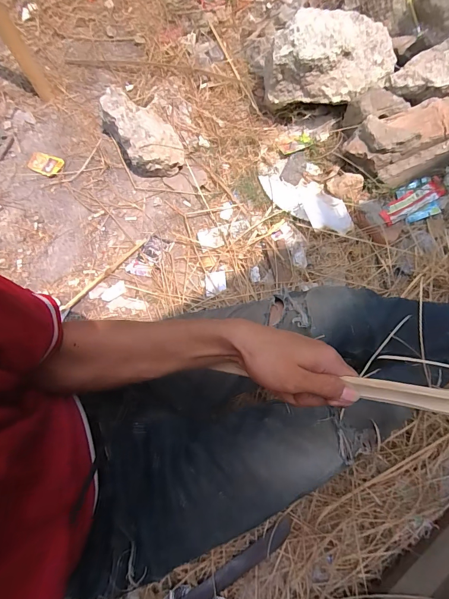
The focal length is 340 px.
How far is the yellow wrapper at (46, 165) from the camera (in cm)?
104.5
